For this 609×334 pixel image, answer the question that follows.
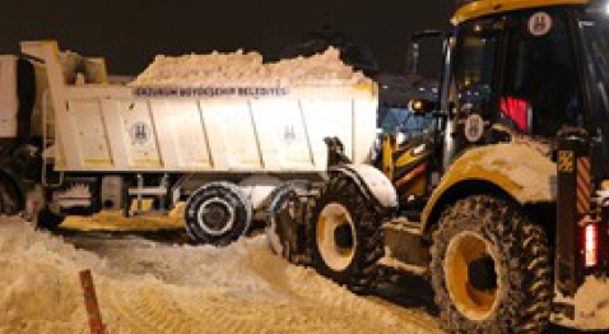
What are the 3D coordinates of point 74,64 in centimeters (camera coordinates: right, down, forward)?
(-400, -178, 1323)

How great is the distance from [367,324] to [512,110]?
7.52 ft

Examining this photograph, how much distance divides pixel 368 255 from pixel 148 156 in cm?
587

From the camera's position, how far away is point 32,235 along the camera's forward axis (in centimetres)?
1044

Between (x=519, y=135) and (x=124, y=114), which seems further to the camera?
(x=124, y=114)

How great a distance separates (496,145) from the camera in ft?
21.5

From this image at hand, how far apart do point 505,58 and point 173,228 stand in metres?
9.15

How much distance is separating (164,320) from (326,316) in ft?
4.69

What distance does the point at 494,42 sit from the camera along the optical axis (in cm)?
692

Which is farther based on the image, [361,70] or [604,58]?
[361,70]

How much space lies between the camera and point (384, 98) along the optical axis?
16614mm

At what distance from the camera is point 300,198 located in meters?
9.48

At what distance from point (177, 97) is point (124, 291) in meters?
5.55

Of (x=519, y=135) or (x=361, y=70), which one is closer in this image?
(x=519, y=135)

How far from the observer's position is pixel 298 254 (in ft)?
30.6

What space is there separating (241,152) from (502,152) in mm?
6699

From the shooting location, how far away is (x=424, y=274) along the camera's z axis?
722 centimetres

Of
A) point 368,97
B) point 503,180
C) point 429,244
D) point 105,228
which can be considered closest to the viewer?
point 503,180

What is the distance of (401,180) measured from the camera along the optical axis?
28.3ft

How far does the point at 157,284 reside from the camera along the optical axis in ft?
26.2

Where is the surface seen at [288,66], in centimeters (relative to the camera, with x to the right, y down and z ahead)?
(-26, -162, 1230)

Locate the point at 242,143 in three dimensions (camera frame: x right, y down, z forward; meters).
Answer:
(-1.01, -0.39, 12.48)

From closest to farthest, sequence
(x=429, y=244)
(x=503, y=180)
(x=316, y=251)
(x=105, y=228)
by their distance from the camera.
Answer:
(x=503, y=180) → (x=429, y=244) → (x=316, y=251) → (x=105, y=228)
